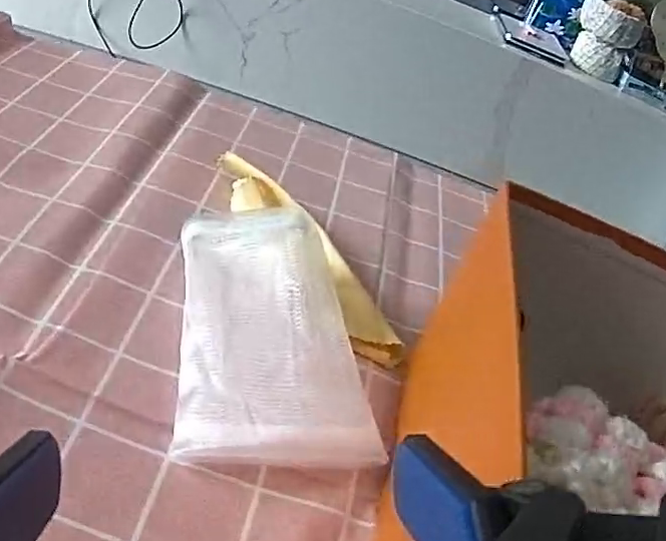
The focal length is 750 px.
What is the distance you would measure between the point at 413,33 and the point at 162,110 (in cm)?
107.1

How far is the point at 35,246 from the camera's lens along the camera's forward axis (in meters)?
0.37

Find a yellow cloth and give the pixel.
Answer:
(359, 302)

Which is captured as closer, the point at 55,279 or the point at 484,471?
the point at 484,471

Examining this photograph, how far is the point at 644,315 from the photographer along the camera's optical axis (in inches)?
13.86

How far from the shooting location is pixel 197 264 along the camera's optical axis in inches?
14.78

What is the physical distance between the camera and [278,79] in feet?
5.19

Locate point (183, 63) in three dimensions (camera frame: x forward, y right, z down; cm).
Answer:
(158.6, -32.2, -45.6)

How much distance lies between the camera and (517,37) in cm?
154.6

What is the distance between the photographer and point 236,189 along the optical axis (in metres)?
0.47

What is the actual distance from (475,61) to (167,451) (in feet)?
4.46

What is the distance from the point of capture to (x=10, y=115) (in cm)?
47.0

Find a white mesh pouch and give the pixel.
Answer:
(269, 357)

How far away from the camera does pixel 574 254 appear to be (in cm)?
34.1

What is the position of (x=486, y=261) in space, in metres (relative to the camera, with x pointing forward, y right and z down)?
(0.307, 0.064, -0.004)

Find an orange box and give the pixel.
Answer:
[454, 317]

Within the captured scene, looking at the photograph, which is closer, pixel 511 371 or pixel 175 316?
pixel 511 371

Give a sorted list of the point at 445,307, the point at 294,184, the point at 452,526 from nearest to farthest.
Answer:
1. the point at 452,526
2. the point at 445,307
3. the point at 294,184

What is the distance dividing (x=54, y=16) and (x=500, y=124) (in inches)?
39.95

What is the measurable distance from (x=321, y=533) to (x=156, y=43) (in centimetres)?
145.2
